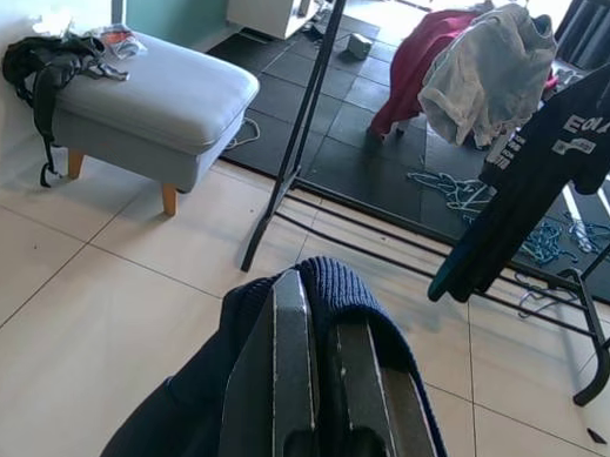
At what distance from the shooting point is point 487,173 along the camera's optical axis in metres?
1.056

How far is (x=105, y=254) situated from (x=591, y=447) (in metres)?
1.253

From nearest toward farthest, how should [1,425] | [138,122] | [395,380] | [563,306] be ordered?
[395,380], [1,425], [138,122], [563,306]

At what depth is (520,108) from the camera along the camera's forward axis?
1.129m

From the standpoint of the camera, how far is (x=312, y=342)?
0.249ft

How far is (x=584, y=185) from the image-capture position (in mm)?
1015

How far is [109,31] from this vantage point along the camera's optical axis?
1303 mm

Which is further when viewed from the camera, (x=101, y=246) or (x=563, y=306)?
(x=563, y=306)

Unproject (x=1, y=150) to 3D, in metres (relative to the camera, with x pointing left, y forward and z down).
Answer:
(0.759, 1.126, -0.194)

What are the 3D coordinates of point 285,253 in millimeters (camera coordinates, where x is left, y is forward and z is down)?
(59, 1317, 67)

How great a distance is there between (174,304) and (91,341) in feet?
0.645

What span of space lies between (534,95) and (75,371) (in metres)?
1.168

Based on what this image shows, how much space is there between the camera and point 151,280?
1.104 meters

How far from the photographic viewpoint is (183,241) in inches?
48.36

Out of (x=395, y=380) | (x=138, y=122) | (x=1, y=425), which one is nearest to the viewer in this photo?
(x=395, y=380)

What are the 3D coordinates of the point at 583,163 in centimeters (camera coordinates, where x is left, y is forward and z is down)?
(-57.4, 99.8, -13.4)

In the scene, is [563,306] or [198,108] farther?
[563,306]

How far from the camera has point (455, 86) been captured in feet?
3.093

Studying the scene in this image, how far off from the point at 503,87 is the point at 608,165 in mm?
265

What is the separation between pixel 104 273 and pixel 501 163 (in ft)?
3.032

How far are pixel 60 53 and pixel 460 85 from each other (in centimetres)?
89.3

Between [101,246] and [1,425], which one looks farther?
[101,246]

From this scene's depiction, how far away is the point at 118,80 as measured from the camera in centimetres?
111.3
